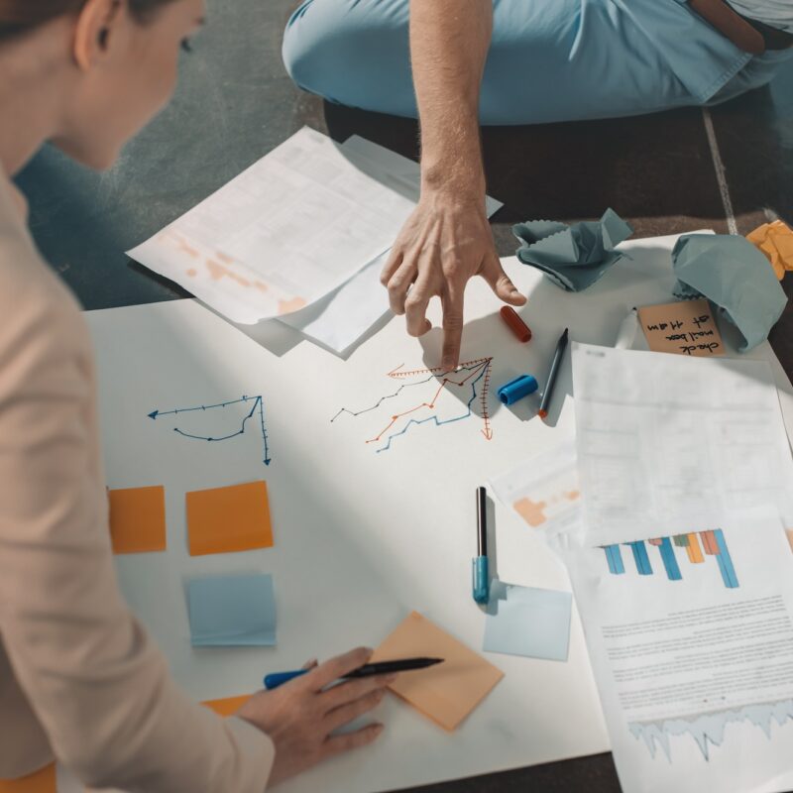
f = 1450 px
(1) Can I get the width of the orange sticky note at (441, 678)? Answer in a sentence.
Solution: The real width of the orange sticky note at (441, 678) is roughly 6.4 cm.
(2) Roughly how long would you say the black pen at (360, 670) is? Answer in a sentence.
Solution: The maximum extent of the black pen at (360, 670) is roughly 14.2 cm.
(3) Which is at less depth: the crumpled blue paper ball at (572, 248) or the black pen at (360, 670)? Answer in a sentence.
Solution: Out of the crumpled blue paper ball at (572, 248) and the black pen at (360, 670), closest to the camera is the black pen.
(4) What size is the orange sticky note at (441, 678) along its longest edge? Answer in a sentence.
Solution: At its longest, the orange sticky note at (441, 678) measures roughly 9.0 cm.
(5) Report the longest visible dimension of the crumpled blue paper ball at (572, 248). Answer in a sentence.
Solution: Taking its longest dimension, the crumpled blue paper ball at (572, 248) measures about 11.6 cm.
